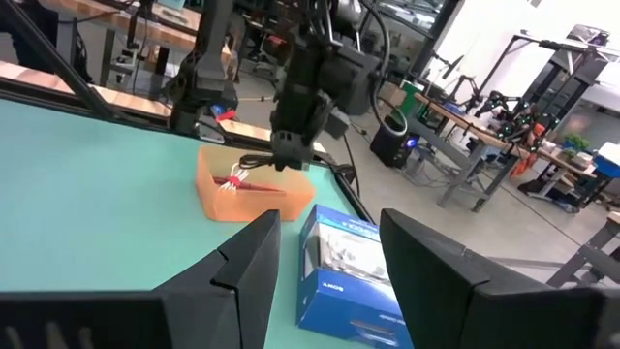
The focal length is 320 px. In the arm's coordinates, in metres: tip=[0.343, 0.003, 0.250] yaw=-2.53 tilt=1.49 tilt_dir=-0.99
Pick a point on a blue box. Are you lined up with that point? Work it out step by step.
Blue box: at (338, 271)
Where the gripper would land if lowered straight down: below the image
Error right in the image ≈ 0.105 m
Error up in the image ≈ 0.209 m
Image right, in the arm's axes = (cos(yaw), sin(yaw)) = (cos(-2.53), sin(-2.53)) = (-0.819, -0.574)
Image up, in the arm's axes = (-sin(yaw), cos(yaw)) = (0.574, -0.819)
Move = error right × image right + error up × image up = 0.105 × (-0.819, -0.574) + 0.209 × (0.574, -0.819) = (0.034, -0.231) m
Target = tip + move = (0.343, 0.003) + (0.034, -0.231) = (0.377, -0.228) m
Distance to move = √(0.034² + (-0.231)²) = 0.233 m
Lined up (within 0.02 m)? 0.233 ≥ 0.02, so no
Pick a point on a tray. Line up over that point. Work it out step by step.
Tray: at (251, 194)
Where the gripper would land if lowered straight down: below the image
Error right in the image ≈ -0.027 m
Error up in the image ≈ 0.316 m
Image right, in the arm's axes = (cos(yaw), sin(yaw)) = (cos(-2.53), sin(-2.53)) = (-0.819, -0.574)
Image up, in the arm's axes = (-sin(yaw), cos(yaw)) = (0.574, -0.819)
Move = error right × image right + error up × image up = -0.027 × (-0.819, -0.574) + 0.316 × (0.574, -0.819) = (0.203, -0.243) m
Target = tip + move = (0.343, 0.003) + (0.203, -0.243) = (0.546, -0.240) m
Distance to move = √(0.203² + (-0.243)²) = 0.317 m
Lined up before moving (within 0.02 m)? 0.317 ≥ 0.02, so no
